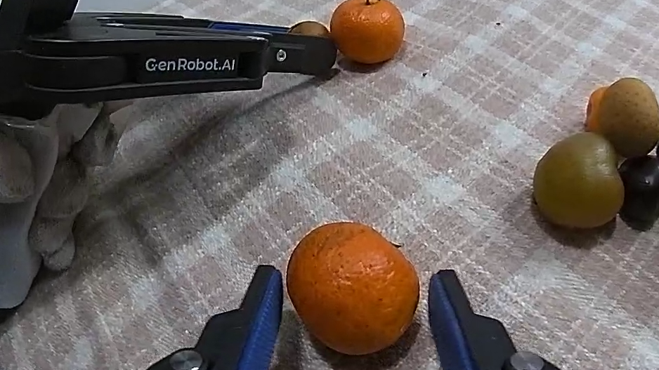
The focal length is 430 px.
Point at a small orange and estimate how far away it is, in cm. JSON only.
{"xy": [353, 286], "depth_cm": 10.7}
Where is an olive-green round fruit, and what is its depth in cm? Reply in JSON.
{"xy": [579, 191], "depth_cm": 12.5}
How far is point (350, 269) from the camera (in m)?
0.109
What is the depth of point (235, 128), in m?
0.202
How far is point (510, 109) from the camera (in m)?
0.180
